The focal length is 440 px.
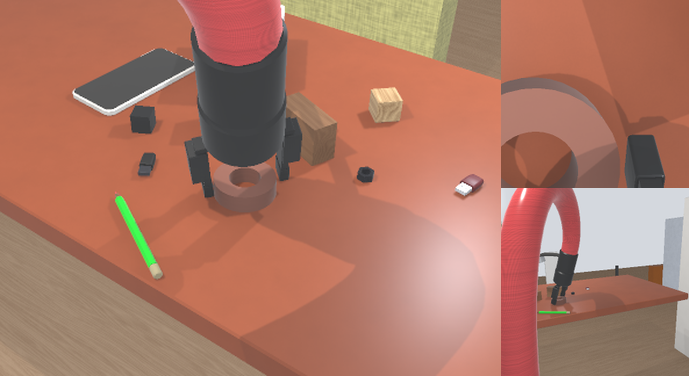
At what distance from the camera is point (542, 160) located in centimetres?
17.9

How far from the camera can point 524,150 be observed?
177 mm

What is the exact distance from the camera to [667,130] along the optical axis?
18.6cm

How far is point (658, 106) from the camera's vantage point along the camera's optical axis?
182 millimetres

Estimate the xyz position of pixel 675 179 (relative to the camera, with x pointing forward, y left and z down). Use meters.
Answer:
(0.192, -0.034, 0.037)

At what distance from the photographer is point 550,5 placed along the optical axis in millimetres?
165

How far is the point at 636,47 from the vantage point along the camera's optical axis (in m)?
0.175

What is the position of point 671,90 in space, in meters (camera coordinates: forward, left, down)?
(0.182, -0.031, -0.001)

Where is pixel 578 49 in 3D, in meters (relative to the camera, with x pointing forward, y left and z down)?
(0.171, 0.006, -0.017)

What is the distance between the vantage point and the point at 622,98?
7.04 inches

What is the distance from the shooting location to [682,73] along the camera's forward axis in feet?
0.593

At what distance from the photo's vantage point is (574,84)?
6.85 inches
